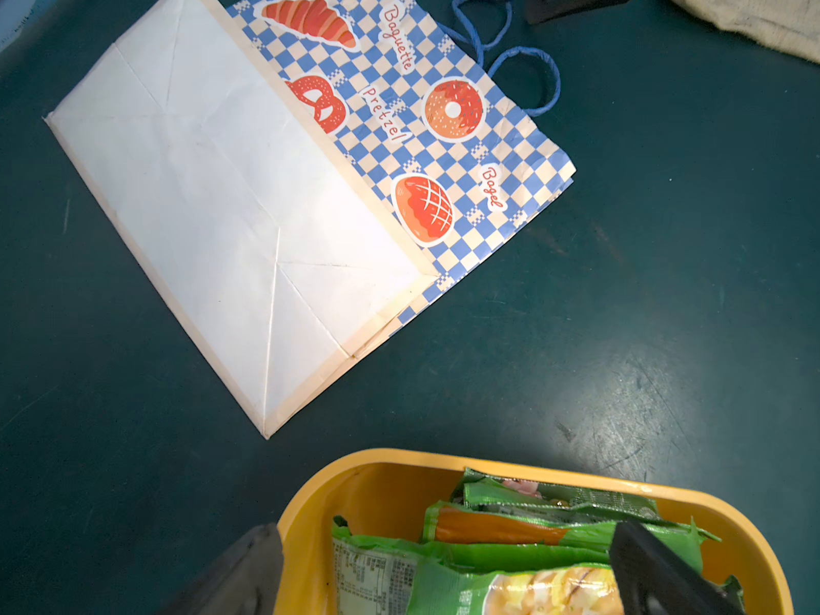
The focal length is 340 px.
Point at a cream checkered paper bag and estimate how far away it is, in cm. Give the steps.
Position in the image: (306, 159)
Opposite edges: (147, 273), (441, 32)
Apparent size = sqrt((441 - 147)^2 + (273 - 32)^2) = 380 px
Real size ≈ 27.1 cm
Distance = focal length * real size / apparent size = 340 * 27.1 / 380 = 24.2 cm
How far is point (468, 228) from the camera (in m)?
0.25
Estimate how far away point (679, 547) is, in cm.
15.4
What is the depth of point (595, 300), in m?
0.25
